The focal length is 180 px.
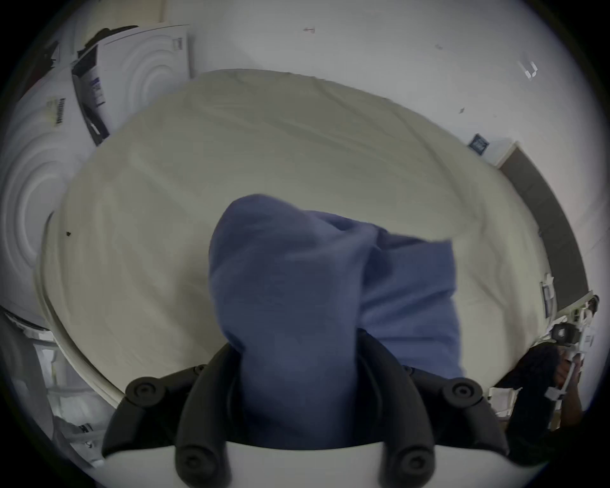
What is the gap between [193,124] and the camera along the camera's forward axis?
0.799 feet

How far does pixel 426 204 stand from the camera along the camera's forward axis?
252 millimetres

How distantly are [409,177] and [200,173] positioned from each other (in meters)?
0.333

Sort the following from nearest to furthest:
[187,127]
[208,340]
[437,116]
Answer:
[208,340] < [187,127] < [437,116]

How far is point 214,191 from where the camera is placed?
0.605 feet

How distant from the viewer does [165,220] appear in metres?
0.156

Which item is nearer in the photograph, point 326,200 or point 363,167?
point 326,200

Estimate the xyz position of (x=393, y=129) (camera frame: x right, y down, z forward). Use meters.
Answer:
(0.240, -0.314, 0.391)

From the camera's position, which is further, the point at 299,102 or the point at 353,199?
the point at 299,102

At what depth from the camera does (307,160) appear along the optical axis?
236 millimetres

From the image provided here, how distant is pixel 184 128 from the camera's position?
23.4 centimetres

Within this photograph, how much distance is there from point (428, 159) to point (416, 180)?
15.8 centimetres

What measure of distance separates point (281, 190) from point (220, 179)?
77mm

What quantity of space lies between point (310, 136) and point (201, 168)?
0.182 meters

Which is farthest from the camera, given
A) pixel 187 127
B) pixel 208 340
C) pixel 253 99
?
pixel 253 99

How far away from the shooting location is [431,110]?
2.263ft

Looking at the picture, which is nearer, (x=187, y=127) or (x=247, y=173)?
(x=247, y=173)

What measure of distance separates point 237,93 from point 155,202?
0.375 metres

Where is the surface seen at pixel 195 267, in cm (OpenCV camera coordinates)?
(-10.0, 2.0, 14.6)

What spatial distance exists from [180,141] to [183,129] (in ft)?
0.150

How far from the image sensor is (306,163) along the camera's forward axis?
0.765 ft

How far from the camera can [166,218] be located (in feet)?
0.516

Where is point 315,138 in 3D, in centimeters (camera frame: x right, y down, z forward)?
(1.6, -18.0, 27.1)
